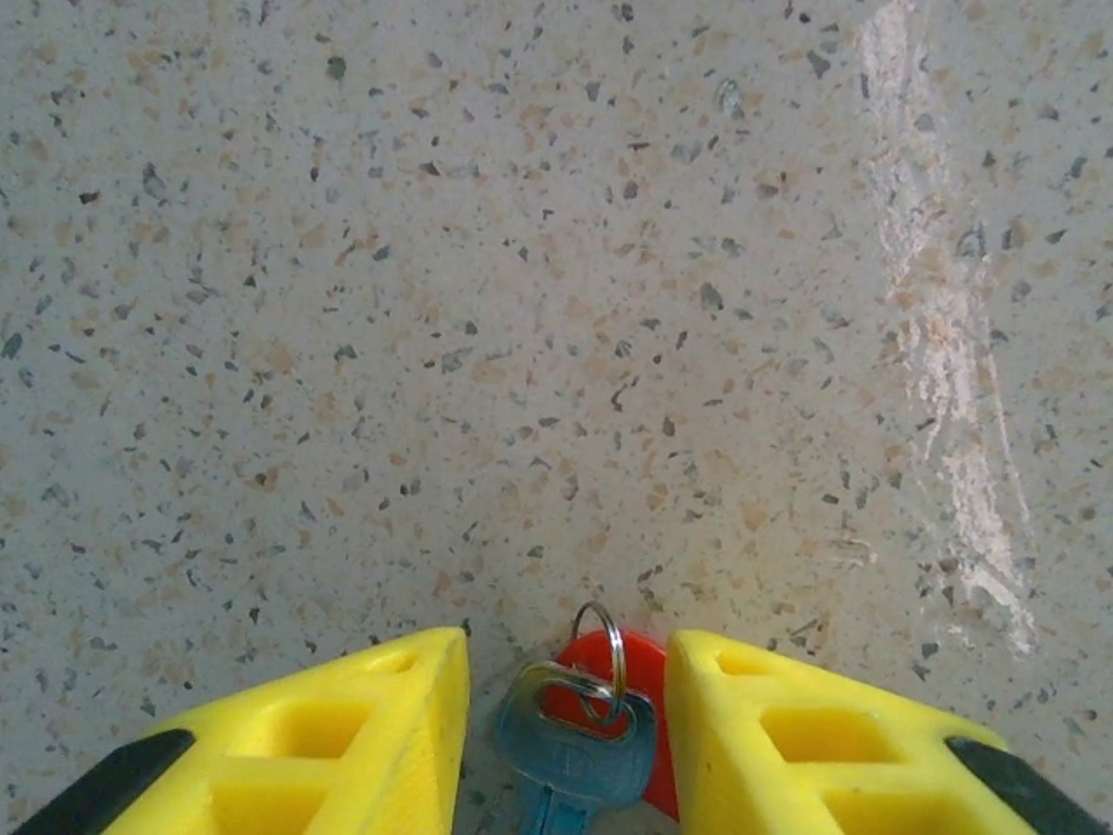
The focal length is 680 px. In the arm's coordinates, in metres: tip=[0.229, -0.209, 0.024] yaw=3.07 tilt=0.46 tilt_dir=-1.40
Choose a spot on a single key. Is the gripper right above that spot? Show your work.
Single key: pixel (571, 745)
Going straight down, the gripper lands at: (576, 632)
Error right in the image ≈ -0.001 m
Error up in the image ≈ -0.017 m
Image right, in the arm's axes = (cos(yaw), sin(yaw)) = (cos(3.07), sin(3.07)) = (-0.997, 0.072)
Image up, in the arm's axes = (-sin(yaw), cos(yaw)) = (-0.072, -0.997)
Move = error right · image right + error up · image up = -0.001 · (-0.997, 0.072) + (-0.017) · (-0.072, -0.997) = (0.002, 0.017) m
Goal = tip + move = (0.229, -0.209) + (0.002, 0.017) = (0.231, -0.192) m
Distance to move = √(0.002² + 0.017²) = 0.017 m
Lined up (within 0.02 m)? 0.017 < 0.02, so yes
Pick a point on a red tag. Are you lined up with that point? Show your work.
Red tag: pixel (647, 668)
Going straight down, the gripper lands at: (576, 632)
Error right in the image ≈ 0.010 m
Error up in the image ≈ -0.005 m
Image right, in the arm's axes = (cos(yaw), sin(yaw)) = (cos(3.07), sin(3.07)) = (-0.997, 0.072)
Image up, in the arm's axes = (-sin(yaw), cos(yaw)) = (-0.072, -0.997)
Move = error right · image right + error up · image up = 0.010 · (-0.997, 0.072) + (-0.005) · (-0.072, -0.997) = (-0.010, 0.006) m
Goal = tip + move = (0.229, -0.209) + (-0.010, 0.006) = (0.219, -0.203) m
Distance to move = √((-0.010)² + 0.006²) = 0.012 m
Lined up (within 0.02 m)? 0.012 < 0.02, so yes
